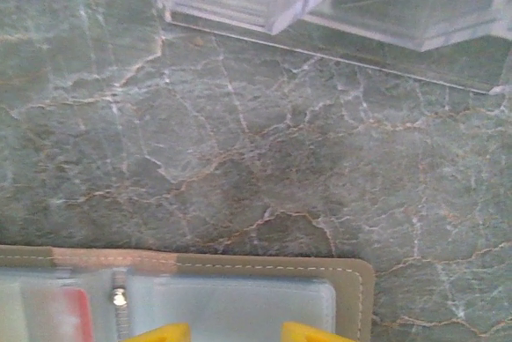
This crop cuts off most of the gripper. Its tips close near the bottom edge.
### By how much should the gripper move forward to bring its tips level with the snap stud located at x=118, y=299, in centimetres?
roughly 2.2 cm

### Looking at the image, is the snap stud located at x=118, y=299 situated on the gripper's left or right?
left

